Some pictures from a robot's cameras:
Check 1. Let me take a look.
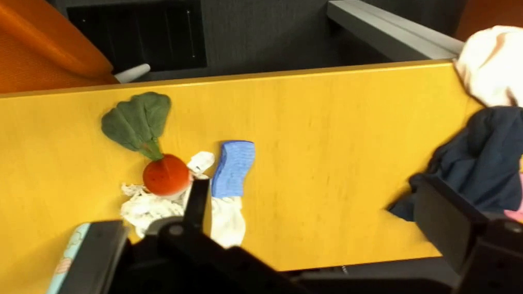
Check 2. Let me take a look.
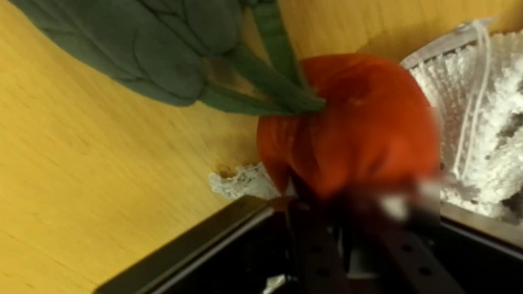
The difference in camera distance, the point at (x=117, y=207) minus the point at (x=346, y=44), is 64 millimetres.
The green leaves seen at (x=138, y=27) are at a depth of 130 millimetres.
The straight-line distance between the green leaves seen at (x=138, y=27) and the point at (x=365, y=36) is 96 millimetres.
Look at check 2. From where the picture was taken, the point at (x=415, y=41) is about 173 millimetres away.
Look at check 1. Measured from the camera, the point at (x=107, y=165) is 678 millimetres away.
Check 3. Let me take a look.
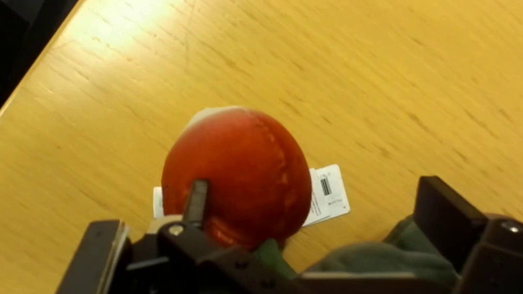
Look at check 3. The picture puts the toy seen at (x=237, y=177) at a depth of 160 millimetres.
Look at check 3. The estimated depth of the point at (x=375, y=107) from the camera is 249 millimetres.
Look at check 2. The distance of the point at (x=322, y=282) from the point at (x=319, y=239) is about 20 millimetres.
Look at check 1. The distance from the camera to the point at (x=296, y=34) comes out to 1330 millimetres.
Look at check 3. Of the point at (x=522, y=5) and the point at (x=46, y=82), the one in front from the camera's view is the point at (x=46, y=82).
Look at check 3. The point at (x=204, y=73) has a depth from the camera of 229 millimetres.
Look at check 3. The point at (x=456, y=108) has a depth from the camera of 260 millimetres.
